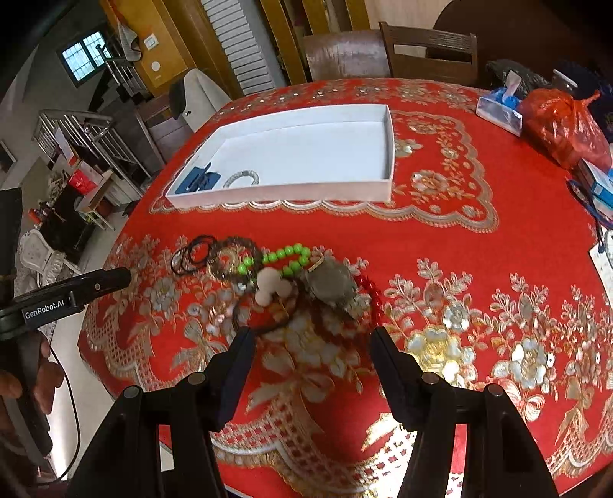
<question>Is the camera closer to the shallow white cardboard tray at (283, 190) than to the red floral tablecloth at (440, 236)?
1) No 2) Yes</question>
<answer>1</answer>
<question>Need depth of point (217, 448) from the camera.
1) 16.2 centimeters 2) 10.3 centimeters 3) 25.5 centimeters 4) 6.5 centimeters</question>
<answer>1</answer>
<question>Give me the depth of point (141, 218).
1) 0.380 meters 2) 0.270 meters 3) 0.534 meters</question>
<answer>1</answer>
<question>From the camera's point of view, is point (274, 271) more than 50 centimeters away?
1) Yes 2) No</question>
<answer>2</answer>
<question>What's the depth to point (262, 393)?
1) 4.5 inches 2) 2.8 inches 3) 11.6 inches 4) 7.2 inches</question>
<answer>4</answer>
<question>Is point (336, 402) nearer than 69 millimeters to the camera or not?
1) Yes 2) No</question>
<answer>2</answer>
